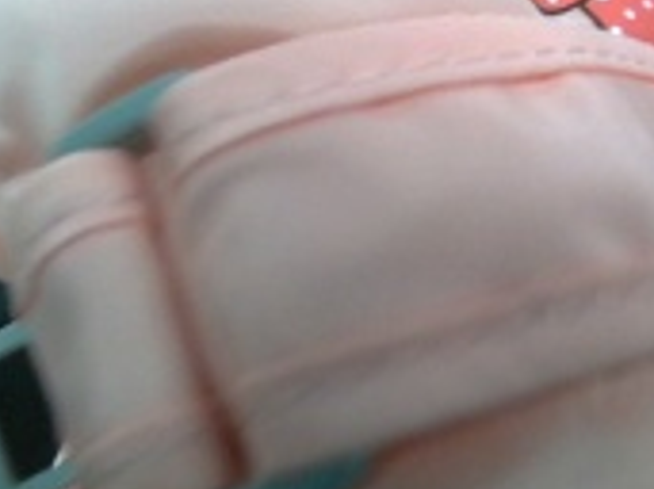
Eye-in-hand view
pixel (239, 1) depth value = 3 in
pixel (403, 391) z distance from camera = 2 in
